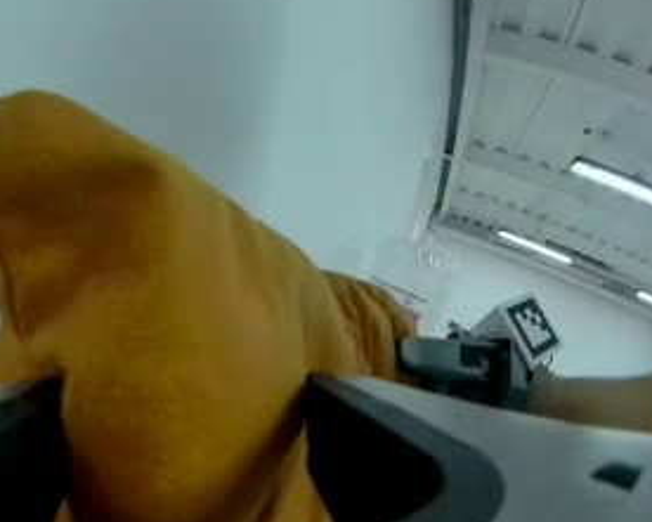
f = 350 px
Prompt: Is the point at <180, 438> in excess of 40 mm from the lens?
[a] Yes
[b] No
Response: a

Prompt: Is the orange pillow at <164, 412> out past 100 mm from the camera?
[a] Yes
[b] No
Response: b

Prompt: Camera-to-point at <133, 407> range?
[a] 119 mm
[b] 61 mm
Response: b

